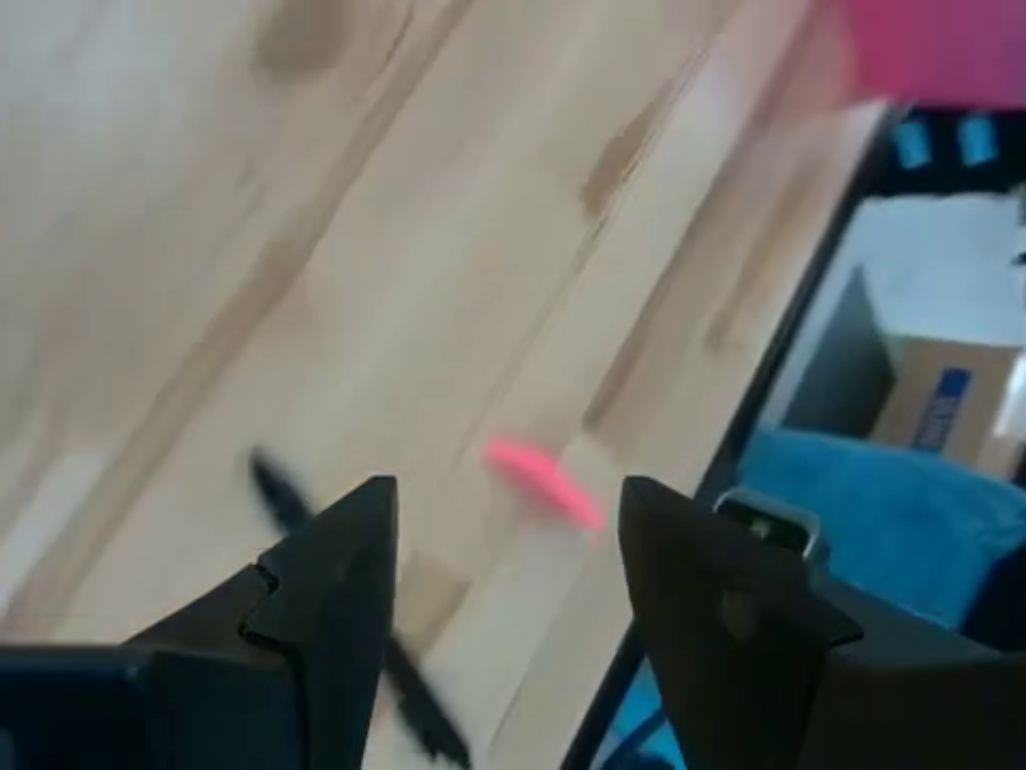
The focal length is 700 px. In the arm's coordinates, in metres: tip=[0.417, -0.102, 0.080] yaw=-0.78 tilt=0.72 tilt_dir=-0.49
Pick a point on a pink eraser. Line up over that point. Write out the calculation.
Pink eraser: at (526, 467)
Going straight down, the gripper lands at: (264, 419)
Error right in the picture ≈ 0.087 m
Error up in the picture ≈ -0.025 m
Picture right, in the arm's axes = (cos(yaw), sin(yaw)) = (cos(-0.78), sin(-0.78)) = (0.711, -0.703)
Picture up, in the arm's axes = (-sin(yaw), cos(yaw)) = (0.703, 0.711)
Move = error right × picture right + error up × picture up = 0.087 × (0.711, -0.703) + (-0.025) × (0.703, 0.711) = (0.044, -0.079) m
New position = tip + move = (0.417, -0.102) + (0.044, -0.079) = (0.461, -0.181) m
Distance to move = √(0.044² + (-0.079)²) = 0.090 m
Lined up before moving (within 0.02 m)? 0.090 ≥ 0.02, so no
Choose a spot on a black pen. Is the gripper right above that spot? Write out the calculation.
Black pen: at (432, 726)
Going straight down, the gripper lands at: (264, 419)
Error right in the picture ≈ 0.057 m
Error up in the picture ≈ -0.116 m
Picture right, in the arm's axes = (cos(yaw), sin(yaw)) = (cos(-0.78), sin(-0.78)) = (0.711, -0.703)
Picture up, in the arm's axes = (-sin(yaw), cos(yaw)) = (0.703, 0.711)
Move = error right × picture right + error up × picture up = 0.057 × (0.711, -0.703) + (-0.116) × (0.703, 0.711) = (-0.041, -0.123) m
New position = tip + move = (0.417, -0.102) + (-0.041, -0.123) = (0.376, -0.225) m
Distance to move = √((-0.041)² + (-0.123)²) = 0.130 m
Lined up (within 0.02 m)? 0.130 ≥ 0.02, so no
